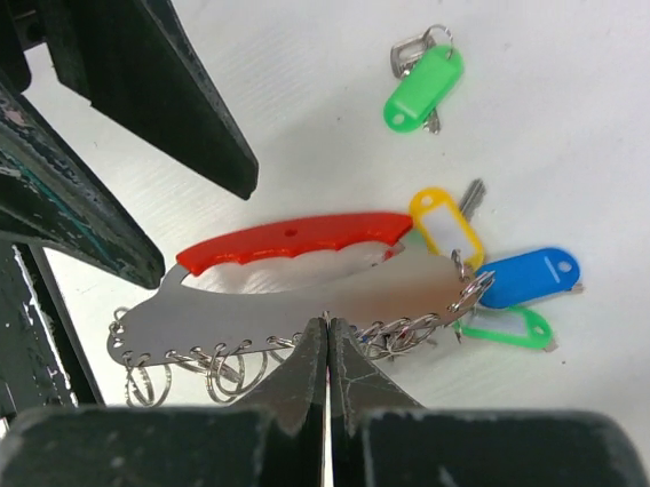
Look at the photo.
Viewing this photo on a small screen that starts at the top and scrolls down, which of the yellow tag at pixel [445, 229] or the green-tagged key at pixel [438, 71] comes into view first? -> The green-tagged key.
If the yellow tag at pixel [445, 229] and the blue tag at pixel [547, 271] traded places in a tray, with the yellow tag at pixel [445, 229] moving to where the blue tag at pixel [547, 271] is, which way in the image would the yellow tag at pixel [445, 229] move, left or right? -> Right.
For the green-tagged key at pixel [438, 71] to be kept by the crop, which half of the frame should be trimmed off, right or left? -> Left.
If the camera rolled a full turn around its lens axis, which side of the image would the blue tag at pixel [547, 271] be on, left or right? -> Right.
